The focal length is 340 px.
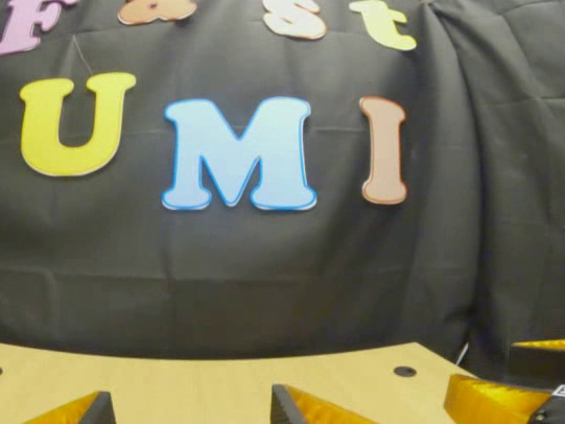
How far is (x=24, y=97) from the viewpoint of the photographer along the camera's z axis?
61.9 centimetres

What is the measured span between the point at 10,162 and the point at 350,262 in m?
0.899

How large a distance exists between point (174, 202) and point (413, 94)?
2.537 ft

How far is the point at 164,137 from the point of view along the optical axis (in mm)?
715

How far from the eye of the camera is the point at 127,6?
0.703m

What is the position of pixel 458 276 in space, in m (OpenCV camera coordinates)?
(0.522, 0.186, 0.853)

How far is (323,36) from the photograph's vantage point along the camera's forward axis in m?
0.835

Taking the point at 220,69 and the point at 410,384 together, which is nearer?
the point at 410,384

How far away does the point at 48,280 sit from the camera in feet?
2.053

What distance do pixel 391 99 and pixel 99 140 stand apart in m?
0.780

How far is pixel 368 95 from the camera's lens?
33.46 inches

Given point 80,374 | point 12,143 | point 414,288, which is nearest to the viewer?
point 80,374

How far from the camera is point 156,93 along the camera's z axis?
2.335 ft

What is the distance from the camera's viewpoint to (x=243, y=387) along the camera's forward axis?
544 mm

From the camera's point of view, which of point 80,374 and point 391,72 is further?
point 391,72

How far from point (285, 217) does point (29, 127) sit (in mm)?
683

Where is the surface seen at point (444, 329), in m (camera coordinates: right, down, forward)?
(0.503, 0.363, 0.851)

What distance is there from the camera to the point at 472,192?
0.877 m

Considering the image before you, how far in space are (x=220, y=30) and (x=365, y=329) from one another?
964 millimetres

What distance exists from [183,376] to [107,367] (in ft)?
0.544

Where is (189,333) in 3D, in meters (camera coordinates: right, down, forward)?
(-0.209, 0.327, 0.716)

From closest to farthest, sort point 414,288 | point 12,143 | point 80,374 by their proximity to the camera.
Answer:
point 80,374 → point 12,143 → point 414,288
